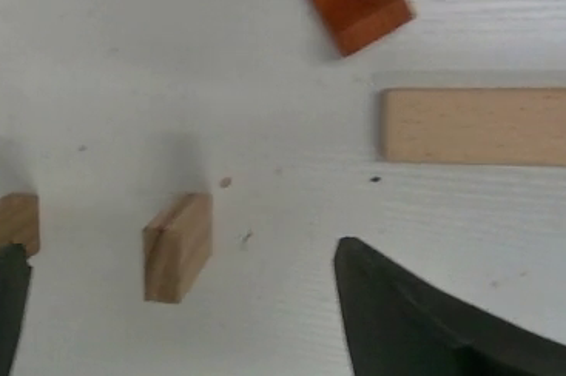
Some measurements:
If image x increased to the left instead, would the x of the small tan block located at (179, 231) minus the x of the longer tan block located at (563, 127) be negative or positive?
positive
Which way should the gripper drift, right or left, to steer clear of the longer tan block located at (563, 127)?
left
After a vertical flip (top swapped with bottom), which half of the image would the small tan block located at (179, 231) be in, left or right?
left
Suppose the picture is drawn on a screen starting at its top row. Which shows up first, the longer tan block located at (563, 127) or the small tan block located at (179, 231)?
the longer tan block
